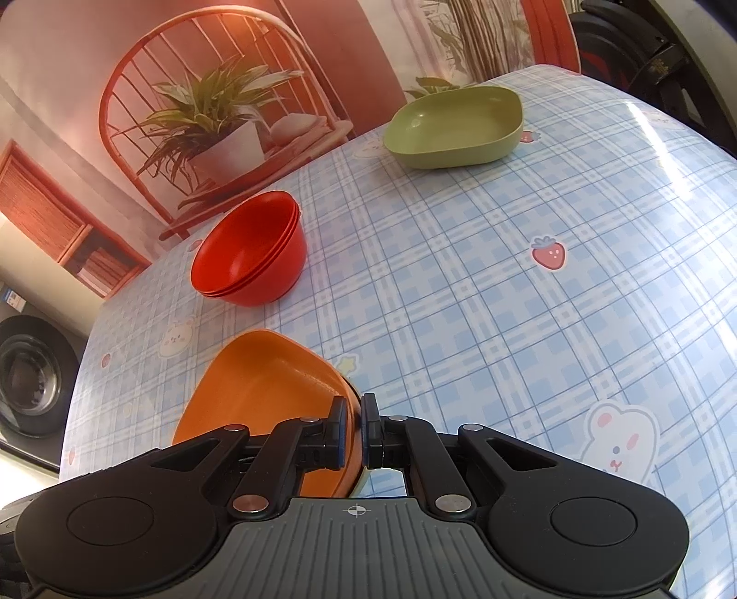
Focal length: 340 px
Query: Next: pixel (x=328, y=288) or pixel (x=413, y=454), which is closer to the camera? Use a full sentence.
Result: Checking pixel (x=328, y=288) against pixel (x=413, y=454), the one with less depth is pixel (x=413, y=454).
Query: Is pixel (x=347, y=313) set back farther from the camera than pixel (x=490, y=573)? Answer yes or no.
Result: yes
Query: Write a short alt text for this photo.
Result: Robot gripper at colorful bowls on a table
Query: In terms of distance from the camera, by what margin does pixel (x=324, y=26) exceed the point located at (x=456, y=125)? Use a full sentence.
Result: How much farther pixel (x=324, y=26) is than the point located at (x=456, y=125) from the camera: 7.0 centimetres.
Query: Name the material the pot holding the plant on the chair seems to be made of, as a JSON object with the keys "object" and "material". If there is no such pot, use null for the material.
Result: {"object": "plant pot", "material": null}
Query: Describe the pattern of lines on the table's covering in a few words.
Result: blue and white plaid
